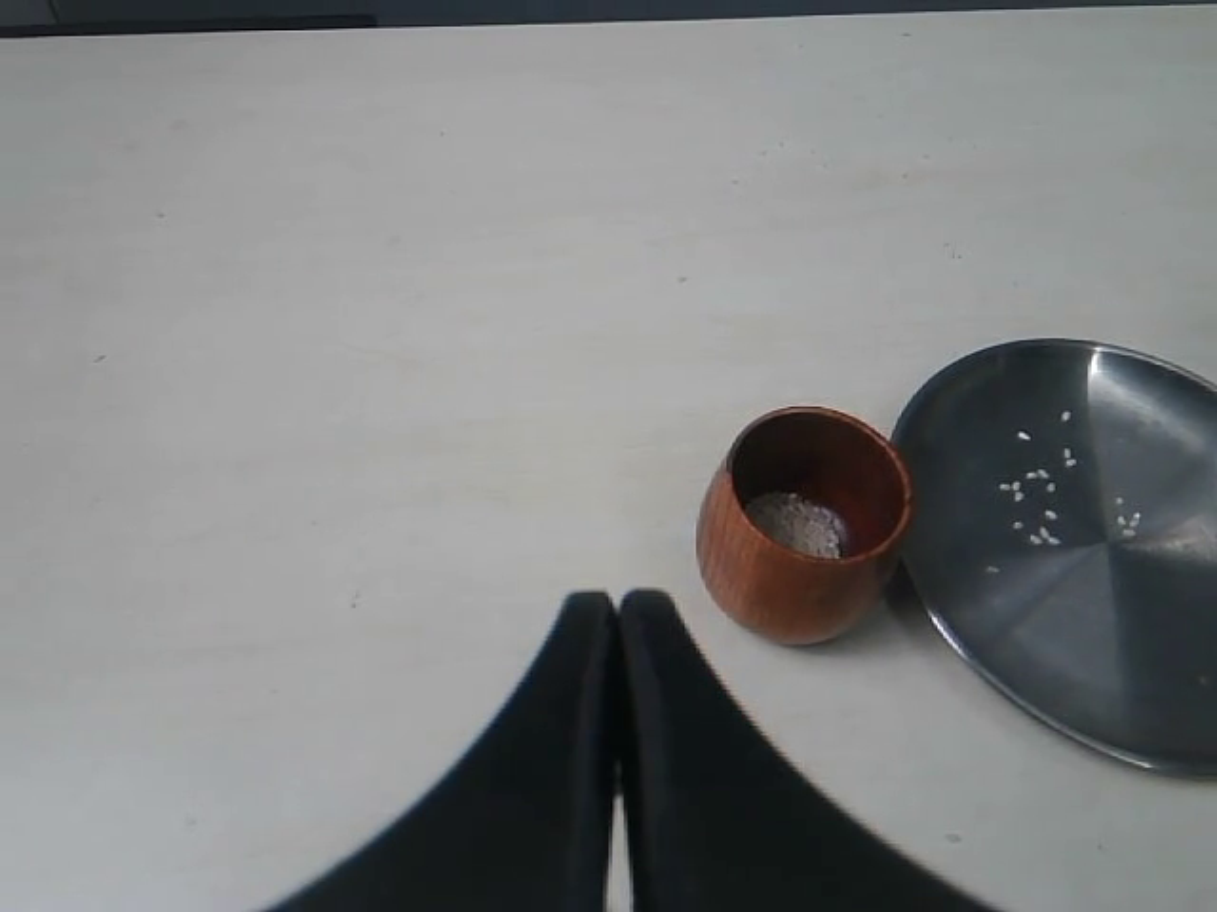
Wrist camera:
Could you tell me the width of the brown wooden cup?
A. 0.070 m
B. 0.038 m
A. 0.070 m

Out of the brown wooden cup and the plate, which one is the farther away?
A. the brown wooden cup
B. the plate
B. the plate

